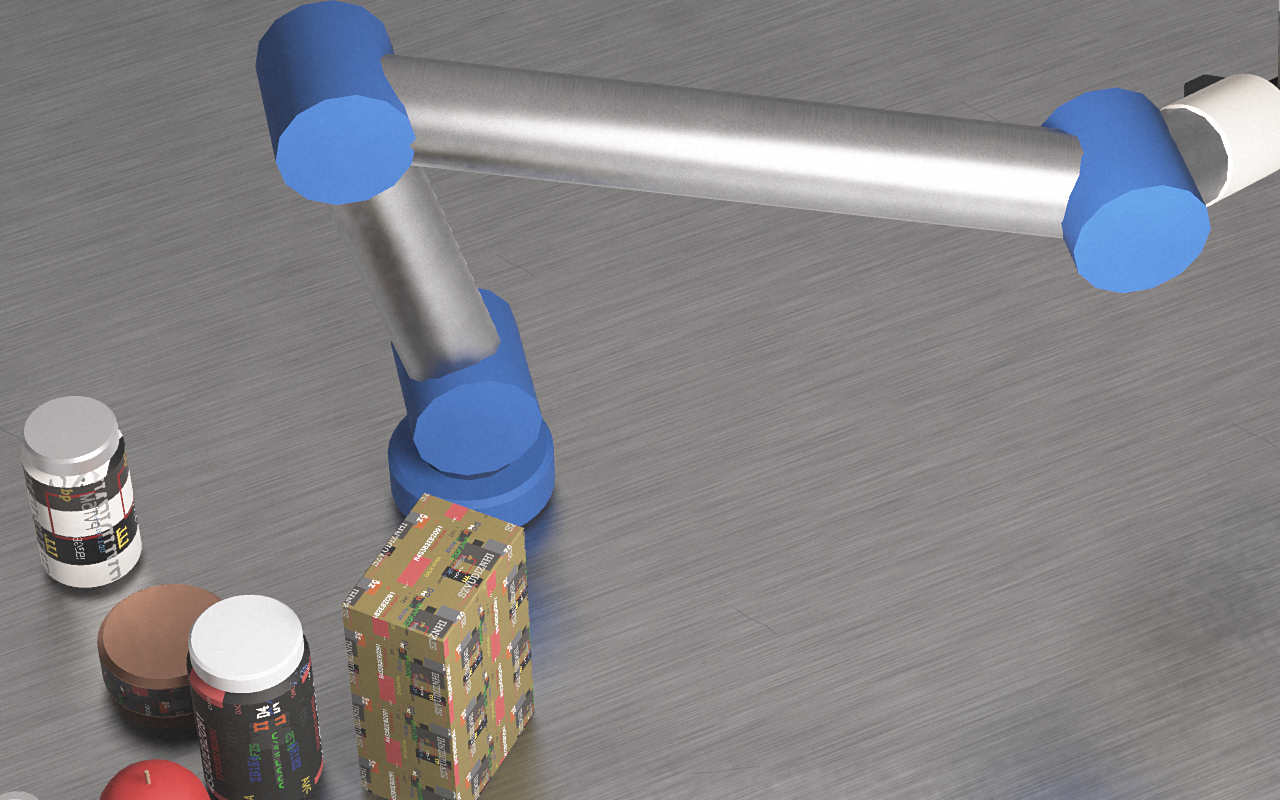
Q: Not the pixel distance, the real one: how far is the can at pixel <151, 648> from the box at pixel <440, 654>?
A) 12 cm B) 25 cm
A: B
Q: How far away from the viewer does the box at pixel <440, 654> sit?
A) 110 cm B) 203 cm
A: B
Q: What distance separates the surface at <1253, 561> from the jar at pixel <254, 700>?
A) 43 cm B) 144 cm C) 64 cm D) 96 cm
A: C
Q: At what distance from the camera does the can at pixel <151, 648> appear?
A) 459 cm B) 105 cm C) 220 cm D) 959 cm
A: C
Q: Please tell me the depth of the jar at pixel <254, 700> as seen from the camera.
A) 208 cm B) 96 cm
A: A
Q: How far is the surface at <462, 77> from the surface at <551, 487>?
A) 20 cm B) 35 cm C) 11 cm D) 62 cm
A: B
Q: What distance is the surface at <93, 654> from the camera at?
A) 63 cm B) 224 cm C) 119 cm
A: B
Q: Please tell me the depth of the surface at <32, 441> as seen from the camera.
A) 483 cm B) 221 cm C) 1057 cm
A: B
